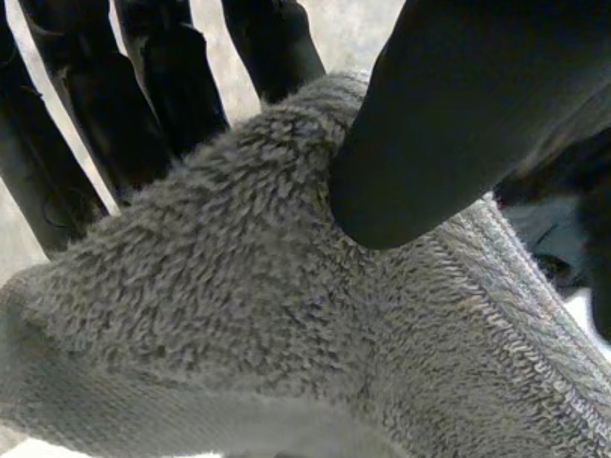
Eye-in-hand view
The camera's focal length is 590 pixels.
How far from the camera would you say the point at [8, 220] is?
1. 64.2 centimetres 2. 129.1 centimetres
1
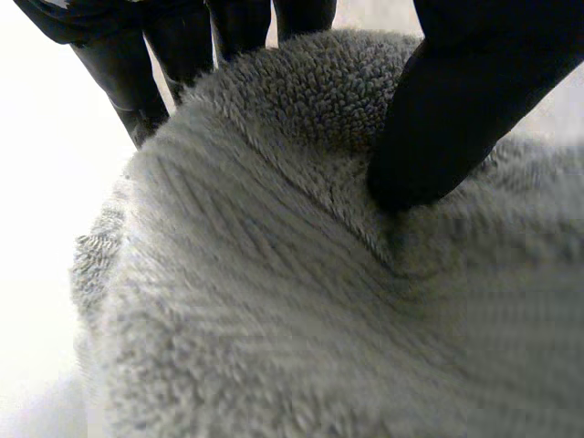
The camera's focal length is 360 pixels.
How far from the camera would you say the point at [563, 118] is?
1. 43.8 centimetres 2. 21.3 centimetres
1
